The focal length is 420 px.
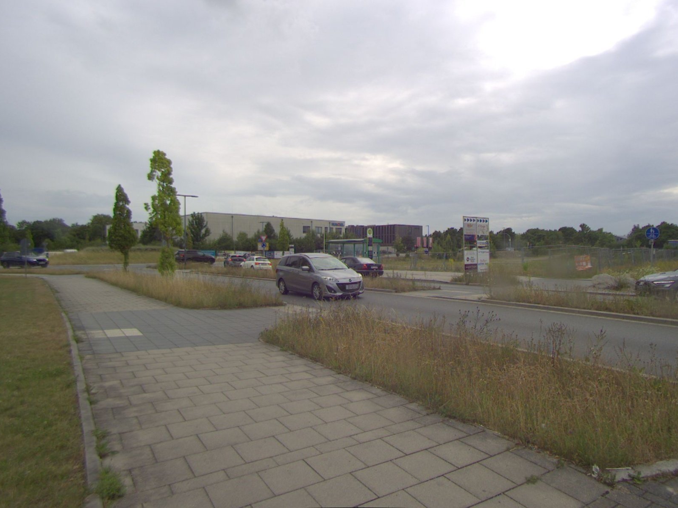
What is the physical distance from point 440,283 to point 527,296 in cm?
795

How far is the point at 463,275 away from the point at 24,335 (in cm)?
1935

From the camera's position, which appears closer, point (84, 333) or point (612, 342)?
point (612, 342)

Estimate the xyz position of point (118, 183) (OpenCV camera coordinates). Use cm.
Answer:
(-1458, -450, 2855)

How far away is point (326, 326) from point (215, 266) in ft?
91.6

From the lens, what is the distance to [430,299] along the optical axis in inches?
510

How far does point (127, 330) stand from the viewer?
8.20 m

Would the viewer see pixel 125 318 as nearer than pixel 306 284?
Yes

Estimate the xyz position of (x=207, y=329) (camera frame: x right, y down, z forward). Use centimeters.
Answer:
(-267, 147, 862)

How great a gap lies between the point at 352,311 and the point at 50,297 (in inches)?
390

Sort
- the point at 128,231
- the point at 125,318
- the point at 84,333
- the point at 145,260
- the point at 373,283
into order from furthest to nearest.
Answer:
1. the point at 145,260
2. the point at 128,231
3. the point at 373,283
4. the point at 125,318
5. the point at 84,333

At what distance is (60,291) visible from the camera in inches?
651

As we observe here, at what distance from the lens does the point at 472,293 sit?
1377cm

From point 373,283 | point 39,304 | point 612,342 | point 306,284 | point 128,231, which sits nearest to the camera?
point 612,342

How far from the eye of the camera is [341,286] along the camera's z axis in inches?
591

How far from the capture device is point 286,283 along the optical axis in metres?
16.6

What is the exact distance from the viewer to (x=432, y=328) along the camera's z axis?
7.67 metres

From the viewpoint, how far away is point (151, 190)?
18.7 metres

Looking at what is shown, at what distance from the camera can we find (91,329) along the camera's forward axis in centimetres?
818

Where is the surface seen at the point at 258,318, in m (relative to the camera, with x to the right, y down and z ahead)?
(-1.91, 1.49, 10.10)

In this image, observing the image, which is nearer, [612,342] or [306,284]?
[612,342]

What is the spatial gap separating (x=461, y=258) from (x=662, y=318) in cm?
1349

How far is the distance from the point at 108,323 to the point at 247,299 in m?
4.48
